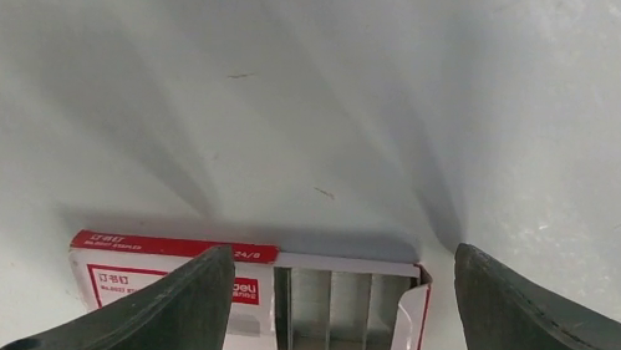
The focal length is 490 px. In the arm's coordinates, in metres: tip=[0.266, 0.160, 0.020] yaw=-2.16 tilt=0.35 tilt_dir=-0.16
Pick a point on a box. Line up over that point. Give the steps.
Box: pixel (317, 305)
Spot straight below the gripper: (345, 247)
Gap right in the image ≈ -0.008 m
Gap up in the image ≈ -0.022 m
Image right, in the arm's axes = (cos(yaw), sin(yaw)) = (cos(-2.16), sin(-2.16)) = (-0.556, -0.831)
Image up, in the arm's axes = (-sin(yaw), cos(yaw)) = (0.831, -0.556)
Move = gap right × image right + gap up × image up = -0.008 × (-0.556, -0.831) + (-0.022) × (0.831, -0.556) = (-0.014, 0.019) m
New position = tip + move = (0.266, 0.160) + (-0.014, 0.019) = (0.252, 0.179) m
Distance to move = √((-0.014)² + 0.019²) = 0.024 m
Lined up already (within 0.02 m)? 0.024 ≥ 0.02, so no
